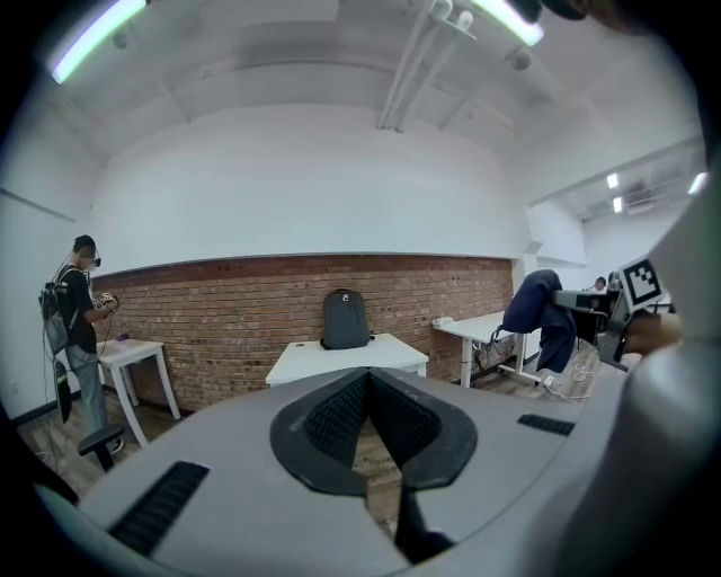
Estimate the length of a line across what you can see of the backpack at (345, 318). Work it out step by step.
Physical size ≈ 27.2 cm
Opposite edges: (323, 318), (365, 318)
Apparent size = 365 - 323 = 42 px
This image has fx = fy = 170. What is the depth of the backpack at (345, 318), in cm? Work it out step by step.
Depth = focal length × physical size / apparent size = 170 × 27.2 / 42 = 110.1 cm
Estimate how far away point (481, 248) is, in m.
1.483
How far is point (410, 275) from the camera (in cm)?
145.2
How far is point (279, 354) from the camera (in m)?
1.183
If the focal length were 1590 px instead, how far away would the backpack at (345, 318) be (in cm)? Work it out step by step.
Depth = focal length × physical size / apparent size = 1590 × 27.2 / 42 = 1029.7 cm
